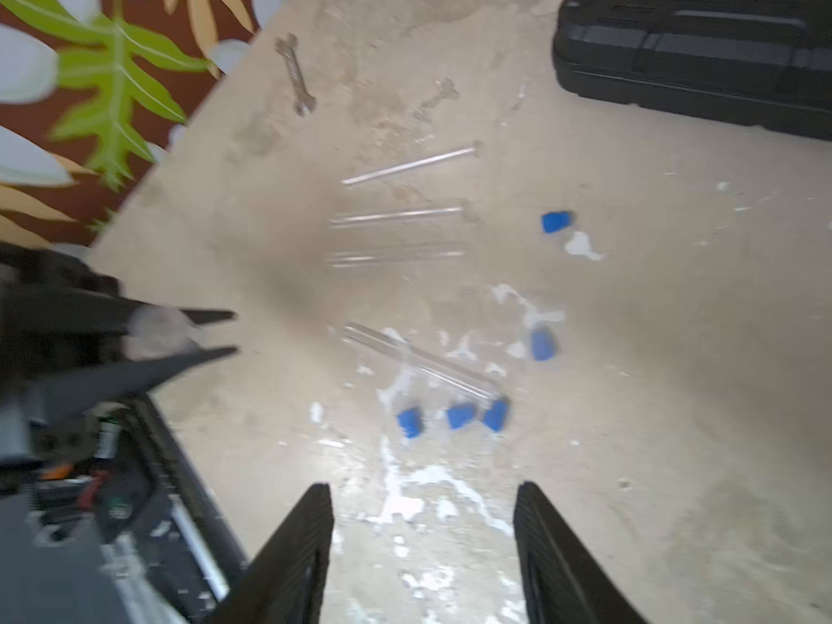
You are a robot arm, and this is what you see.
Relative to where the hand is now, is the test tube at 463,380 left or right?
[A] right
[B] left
[A]
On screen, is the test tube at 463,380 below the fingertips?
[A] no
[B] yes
[A]
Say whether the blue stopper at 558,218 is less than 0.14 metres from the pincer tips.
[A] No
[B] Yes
[A]
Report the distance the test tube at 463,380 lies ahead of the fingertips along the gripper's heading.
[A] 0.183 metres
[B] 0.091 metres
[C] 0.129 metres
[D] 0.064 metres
[A]
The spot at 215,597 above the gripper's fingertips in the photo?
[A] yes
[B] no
[B]
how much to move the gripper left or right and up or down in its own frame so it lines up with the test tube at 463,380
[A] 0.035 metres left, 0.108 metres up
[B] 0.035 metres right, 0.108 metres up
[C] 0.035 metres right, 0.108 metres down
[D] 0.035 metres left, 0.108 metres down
[C]
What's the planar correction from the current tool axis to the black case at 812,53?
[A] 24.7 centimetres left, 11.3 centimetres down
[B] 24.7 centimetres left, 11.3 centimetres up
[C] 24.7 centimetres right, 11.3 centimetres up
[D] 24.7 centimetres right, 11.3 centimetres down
[C]
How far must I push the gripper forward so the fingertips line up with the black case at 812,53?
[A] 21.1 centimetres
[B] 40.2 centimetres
[A]
